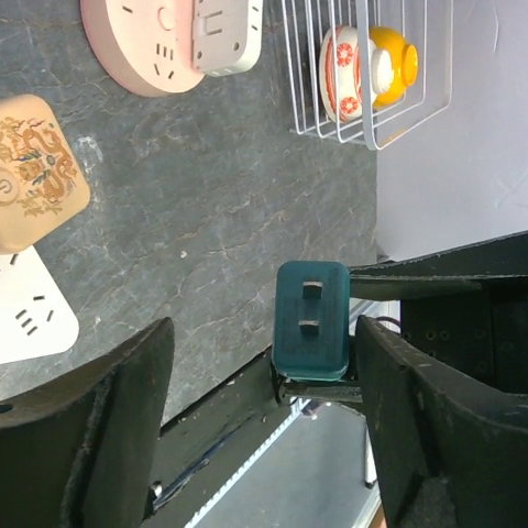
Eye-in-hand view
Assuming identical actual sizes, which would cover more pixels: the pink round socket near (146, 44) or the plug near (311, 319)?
the plug
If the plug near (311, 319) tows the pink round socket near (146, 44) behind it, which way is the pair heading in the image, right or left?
right
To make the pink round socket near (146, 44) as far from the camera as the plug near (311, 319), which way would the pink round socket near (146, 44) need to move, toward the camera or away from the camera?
toward the camera
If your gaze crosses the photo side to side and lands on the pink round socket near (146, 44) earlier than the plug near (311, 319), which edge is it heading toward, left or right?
right
